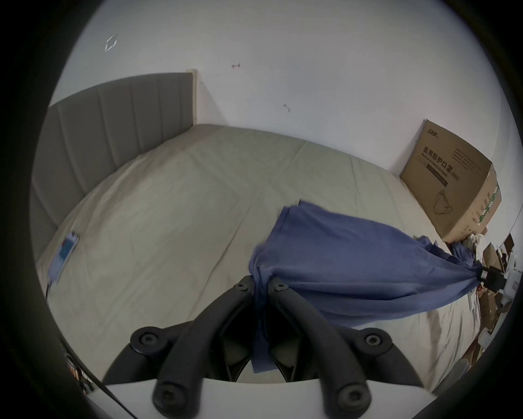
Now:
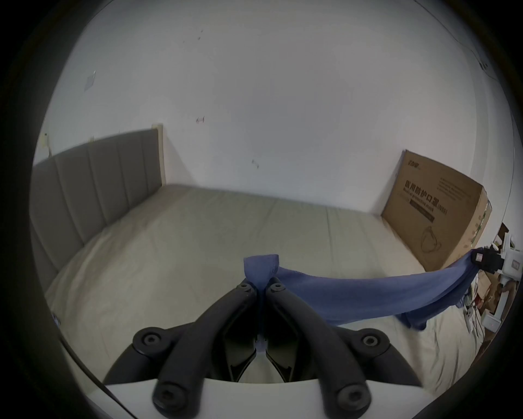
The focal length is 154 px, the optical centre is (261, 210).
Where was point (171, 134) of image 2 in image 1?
[205, 79]
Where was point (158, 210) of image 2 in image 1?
[194, 140]
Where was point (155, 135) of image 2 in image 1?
[190, 79]
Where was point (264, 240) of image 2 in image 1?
[297, 164]
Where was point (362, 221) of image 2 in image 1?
[382, 174]
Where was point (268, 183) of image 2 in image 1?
[298, 127]
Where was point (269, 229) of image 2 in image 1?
[301, 158]
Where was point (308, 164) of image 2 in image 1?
[336, 114]
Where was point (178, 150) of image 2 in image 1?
[211, 93]
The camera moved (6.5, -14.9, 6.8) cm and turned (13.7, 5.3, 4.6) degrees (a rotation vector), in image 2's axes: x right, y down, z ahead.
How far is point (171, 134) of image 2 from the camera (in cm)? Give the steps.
Match in image 1: (205, 79)
Lens distortion: too large to triangulate
Depth by eye: about 75.5 cm
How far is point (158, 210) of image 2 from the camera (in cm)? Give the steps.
Match in image 1: (194, 140)
Lens distortion: too large to triangulate
Depth by eye: about 59.8 cm
